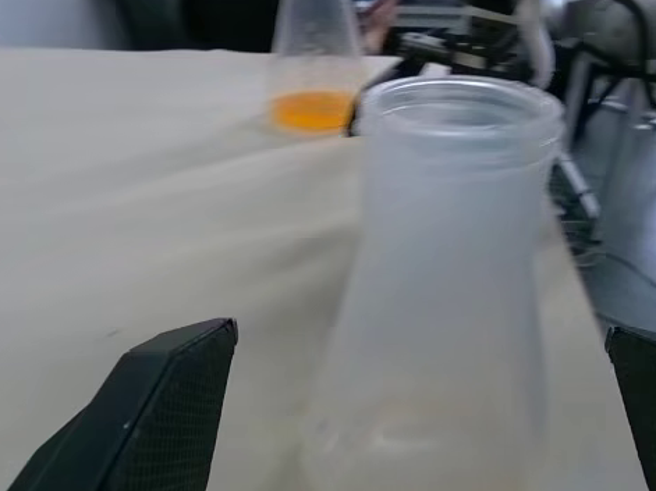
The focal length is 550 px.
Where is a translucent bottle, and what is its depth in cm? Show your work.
Pixel: (316, 67)
Edges: (273, 50), (361, 50)
Size in the image = 361 - 273 = 88 px
Real size: about 7.3 cm
Depth = focal length * real size / size in the image = 550 * 7.3 / 88 = 45.6 cm
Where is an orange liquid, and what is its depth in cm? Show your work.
Pixel: (307, 110)
Edges: (311, 92), (311, 130)
Size in the image = 130 - 92 = 38 px
Real size: about 3.2 cm
Depth = focal length * real size / size in the image = 550 * 3.2 / 38 = 46.3 cm
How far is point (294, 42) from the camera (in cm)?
44.5
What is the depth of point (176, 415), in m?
0.072
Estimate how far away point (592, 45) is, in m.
0.386
